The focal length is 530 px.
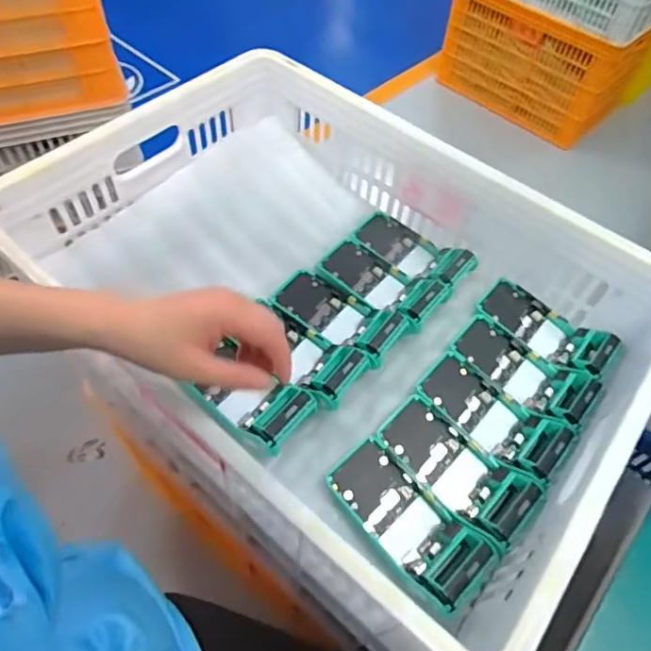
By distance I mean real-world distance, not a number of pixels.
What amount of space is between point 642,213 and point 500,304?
6.366ft

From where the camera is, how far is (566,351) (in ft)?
2.193

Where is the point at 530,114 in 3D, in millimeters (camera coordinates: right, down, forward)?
(837, -861, 2097)

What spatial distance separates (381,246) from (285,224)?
159mm

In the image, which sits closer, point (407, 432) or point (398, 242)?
point (407, 432)

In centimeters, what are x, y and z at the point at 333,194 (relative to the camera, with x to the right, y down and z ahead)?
(1.3, -20.7, 82.5)

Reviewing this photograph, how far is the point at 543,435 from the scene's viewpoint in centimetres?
58.7

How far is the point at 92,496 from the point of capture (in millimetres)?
1261

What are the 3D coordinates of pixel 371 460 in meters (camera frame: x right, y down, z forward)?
(0.049, 0.144, 0.572)

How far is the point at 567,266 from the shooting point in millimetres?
649

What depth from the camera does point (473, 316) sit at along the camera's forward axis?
2.240 ft

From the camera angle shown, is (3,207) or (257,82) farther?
(257,82)

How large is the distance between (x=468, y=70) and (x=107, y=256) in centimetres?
197.2

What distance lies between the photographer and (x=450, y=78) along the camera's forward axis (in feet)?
7.436

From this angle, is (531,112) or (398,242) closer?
(398,242)

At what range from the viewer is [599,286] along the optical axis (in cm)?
63.1

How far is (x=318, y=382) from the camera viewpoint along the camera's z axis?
59.9cm

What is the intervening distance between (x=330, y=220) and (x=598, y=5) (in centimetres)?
158.7

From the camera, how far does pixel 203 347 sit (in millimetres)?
391

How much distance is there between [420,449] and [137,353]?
332 mm

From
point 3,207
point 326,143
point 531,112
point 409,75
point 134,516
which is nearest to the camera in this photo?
point 3,207

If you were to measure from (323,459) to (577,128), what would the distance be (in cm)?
195.2

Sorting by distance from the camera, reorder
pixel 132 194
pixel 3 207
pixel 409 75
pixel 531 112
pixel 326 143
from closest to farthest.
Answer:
pixel 3 207, pixel 132 194, pixel 326 143, pixel 531 112, pixel 409 75
